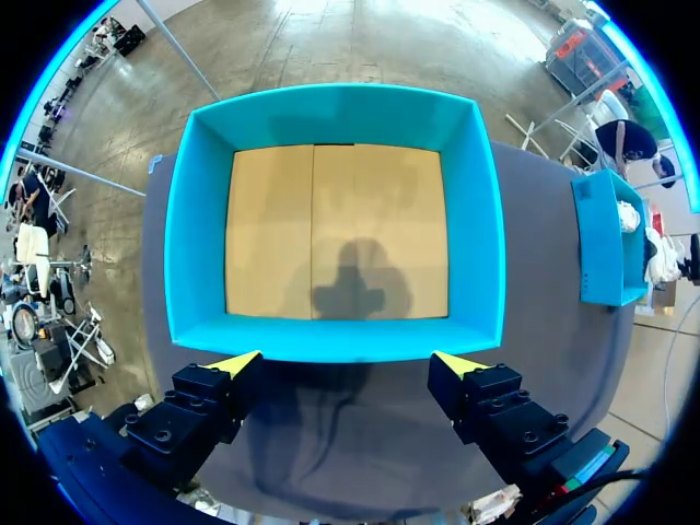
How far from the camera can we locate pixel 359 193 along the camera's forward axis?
0.340 meters

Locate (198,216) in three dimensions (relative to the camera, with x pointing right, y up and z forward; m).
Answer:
(-0.202, 0.070, 0.260)

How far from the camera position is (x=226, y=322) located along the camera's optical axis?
29.4 cm

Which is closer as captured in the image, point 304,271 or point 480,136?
point 480,136

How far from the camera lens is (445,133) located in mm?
284

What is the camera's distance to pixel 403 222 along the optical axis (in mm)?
340

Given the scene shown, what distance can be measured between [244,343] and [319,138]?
31.0 centimetres

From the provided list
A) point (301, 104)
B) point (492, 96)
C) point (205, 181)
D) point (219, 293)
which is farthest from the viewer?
point (492, 96)

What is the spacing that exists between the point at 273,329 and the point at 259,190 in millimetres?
216

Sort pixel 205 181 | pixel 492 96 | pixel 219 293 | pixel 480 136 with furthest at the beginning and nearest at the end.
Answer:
pixel 492 96 > pixel 219 293 > pixel 205 181 > pixel 480 136

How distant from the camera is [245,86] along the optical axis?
1.124m

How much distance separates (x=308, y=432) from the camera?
342mm

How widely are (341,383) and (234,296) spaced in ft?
0.729

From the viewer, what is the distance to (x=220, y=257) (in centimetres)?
32.8

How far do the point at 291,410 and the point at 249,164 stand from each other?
16.90 inches

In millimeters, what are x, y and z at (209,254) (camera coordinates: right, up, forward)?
(-202, 20, 294)

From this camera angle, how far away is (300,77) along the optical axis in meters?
1.119

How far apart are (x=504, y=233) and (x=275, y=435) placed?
1.874 feet

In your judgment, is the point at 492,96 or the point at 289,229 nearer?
the point at 289,229

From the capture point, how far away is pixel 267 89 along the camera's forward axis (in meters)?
1.120

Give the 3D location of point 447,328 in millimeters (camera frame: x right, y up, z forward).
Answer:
(131, -80, 277)

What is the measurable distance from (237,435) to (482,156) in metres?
0.622
